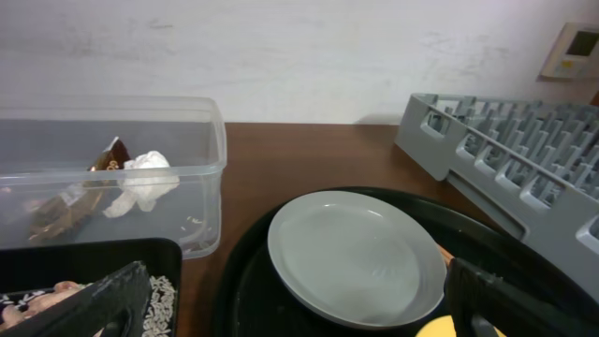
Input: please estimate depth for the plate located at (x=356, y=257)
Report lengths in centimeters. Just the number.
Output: 33.9
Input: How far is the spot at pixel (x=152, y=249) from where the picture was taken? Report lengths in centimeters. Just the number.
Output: 26.9
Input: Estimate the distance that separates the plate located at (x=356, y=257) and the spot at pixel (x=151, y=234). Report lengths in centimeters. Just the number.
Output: 21.2
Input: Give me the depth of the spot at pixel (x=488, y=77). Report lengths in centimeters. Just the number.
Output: 73.7
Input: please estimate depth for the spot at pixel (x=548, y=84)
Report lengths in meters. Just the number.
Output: 0.800
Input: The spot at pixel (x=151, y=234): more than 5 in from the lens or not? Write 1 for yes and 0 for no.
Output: 1
